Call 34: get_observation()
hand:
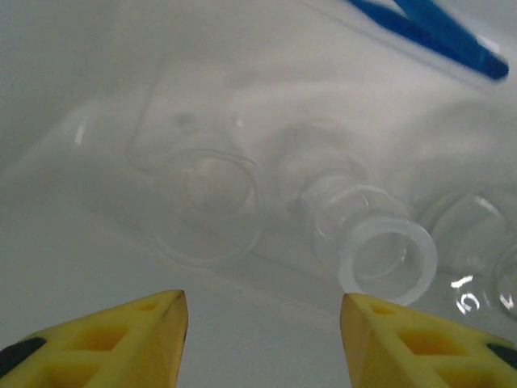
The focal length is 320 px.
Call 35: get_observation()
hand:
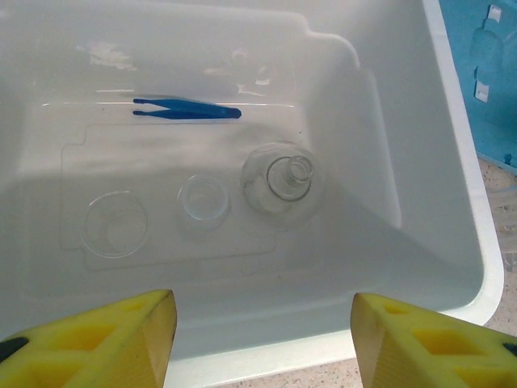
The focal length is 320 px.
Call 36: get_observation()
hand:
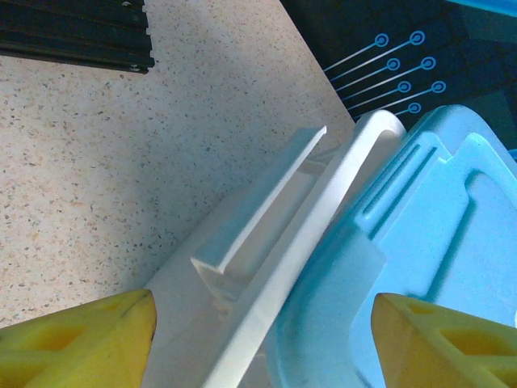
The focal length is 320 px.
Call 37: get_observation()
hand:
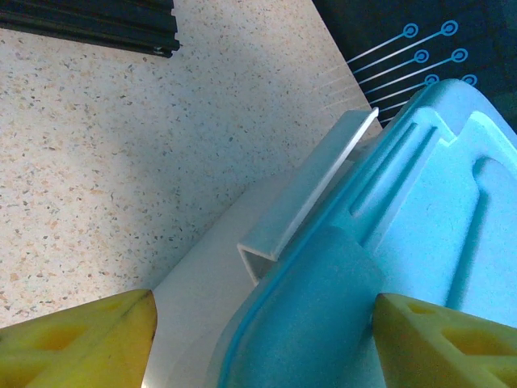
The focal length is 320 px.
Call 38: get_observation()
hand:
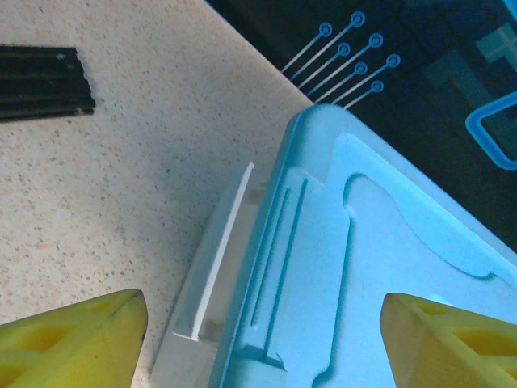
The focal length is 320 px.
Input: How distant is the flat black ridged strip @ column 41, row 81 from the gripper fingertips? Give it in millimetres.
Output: Estimated at 290 mm.
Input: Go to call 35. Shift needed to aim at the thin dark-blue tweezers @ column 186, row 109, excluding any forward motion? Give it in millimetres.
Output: About 78 mm to the left and 5 mm up.
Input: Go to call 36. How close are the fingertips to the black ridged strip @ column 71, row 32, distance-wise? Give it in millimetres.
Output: 251 mm in a straight line.
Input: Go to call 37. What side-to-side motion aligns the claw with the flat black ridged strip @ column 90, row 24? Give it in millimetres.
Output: Should be 122 mm to the left.
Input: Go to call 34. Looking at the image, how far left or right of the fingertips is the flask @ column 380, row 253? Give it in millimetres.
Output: 70 mm to the right, approximately.
